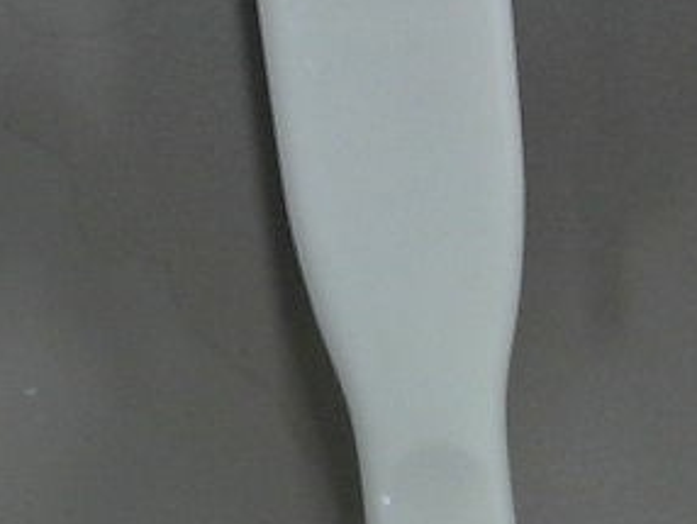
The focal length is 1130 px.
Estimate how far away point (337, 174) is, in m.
0.179
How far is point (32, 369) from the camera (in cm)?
23.3
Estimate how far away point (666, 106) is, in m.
0.227
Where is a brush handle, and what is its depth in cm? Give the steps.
Position in the image: (383, 125)
Edges: (284, 182), (522, 158)
Apparent span = sqrt((522 - 284)**2 + (182 - 158)**2) = 239 px
Physical span ~ 3.8 cm
Depth = focal length * physical span / apparent span = 1130 * 3.8 / 239 = 18.0 cm
